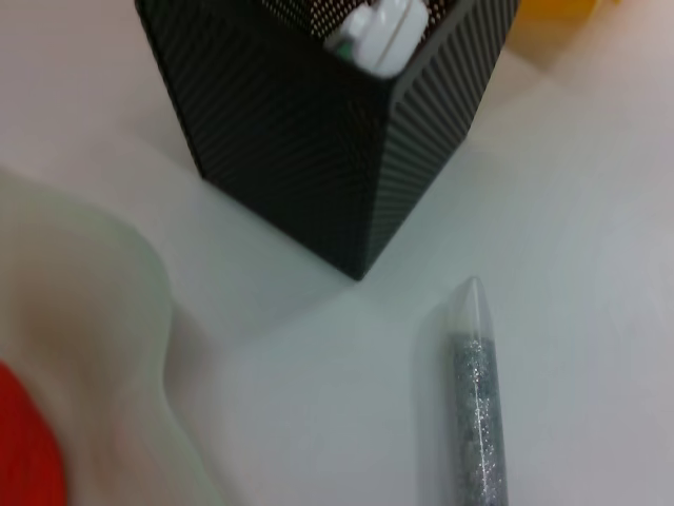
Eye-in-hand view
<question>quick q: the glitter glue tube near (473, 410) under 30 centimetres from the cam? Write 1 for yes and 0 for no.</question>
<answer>1</answer>
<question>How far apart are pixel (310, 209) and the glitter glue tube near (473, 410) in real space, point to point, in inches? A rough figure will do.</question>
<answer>3 inches</answer>
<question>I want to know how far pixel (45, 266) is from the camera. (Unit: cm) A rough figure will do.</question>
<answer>18 centimetres</answer>
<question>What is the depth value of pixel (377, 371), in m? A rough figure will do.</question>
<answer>0.21 metres</answer>
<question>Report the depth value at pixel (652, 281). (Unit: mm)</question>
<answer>224 millimetres</answer>
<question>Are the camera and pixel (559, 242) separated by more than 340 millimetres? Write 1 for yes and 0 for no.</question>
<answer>0</answer>
